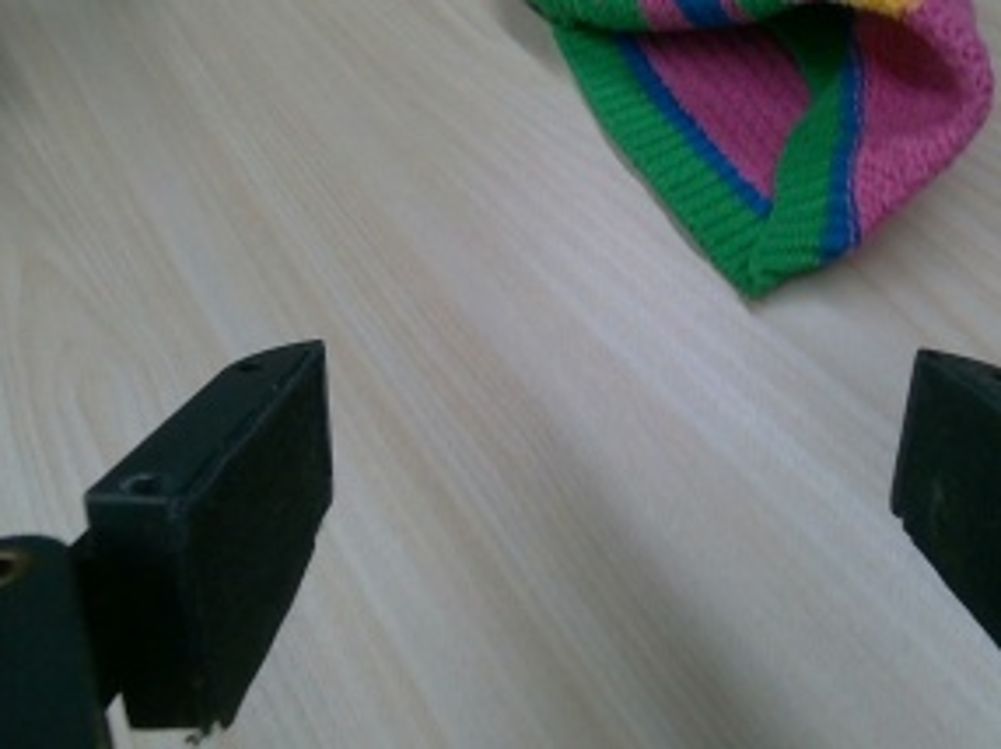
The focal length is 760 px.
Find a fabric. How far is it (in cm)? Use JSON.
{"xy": [771, 50], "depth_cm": 23.0}
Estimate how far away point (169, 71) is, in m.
0.269
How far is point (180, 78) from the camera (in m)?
0.266
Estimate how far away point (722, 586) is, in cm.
16.1
